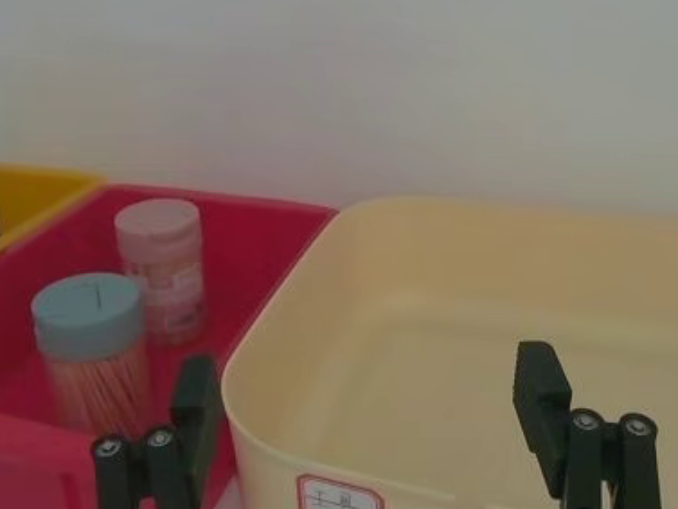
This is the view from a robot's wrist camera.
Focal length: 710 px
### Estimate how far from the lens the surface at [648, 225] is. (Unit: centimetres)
41.7 centimetres

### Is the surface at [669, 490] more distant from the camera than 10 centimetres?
yes

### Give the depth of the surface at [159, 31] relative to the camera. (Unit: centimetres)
49.7 centimetres

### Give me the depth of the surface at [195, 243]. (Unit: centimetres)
41.2 centimetres

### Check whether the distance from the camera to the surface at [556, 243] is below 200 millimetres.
no

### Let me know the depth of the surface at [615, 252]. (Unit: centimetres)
42.7 centimetres

